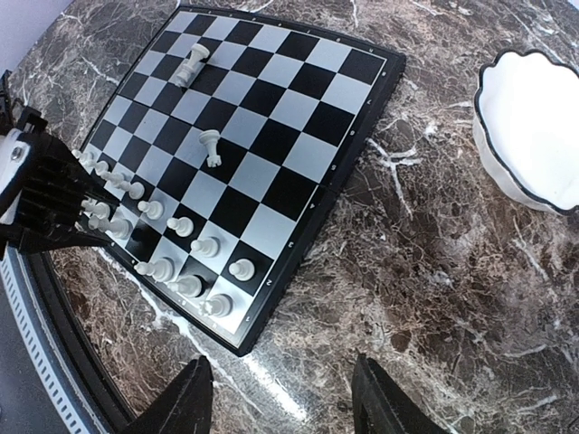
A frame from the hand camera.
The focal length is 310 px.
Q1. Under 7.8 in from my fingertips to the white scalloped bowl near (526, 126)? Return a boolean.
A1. false

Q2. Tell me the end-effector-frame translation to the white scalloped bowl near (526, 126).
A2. Move 20.8 cm right, 7.2 cm up and 15.2 cm forward.

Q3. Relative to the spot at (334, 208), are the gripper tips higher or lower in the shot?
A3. The gripper tips are lower in the shot.

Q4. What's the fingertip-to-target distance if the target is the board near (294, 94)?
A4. 21.7 cm in a straight line.

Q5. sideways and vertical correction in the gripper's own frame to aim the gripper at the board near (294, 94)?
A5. The alignment correction needed for the board near (294, 94) in the gripper's frame is 1.0 cm right and 7.4 cm up.

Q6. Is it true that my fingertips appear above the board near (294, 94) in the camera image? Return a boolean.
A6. False.

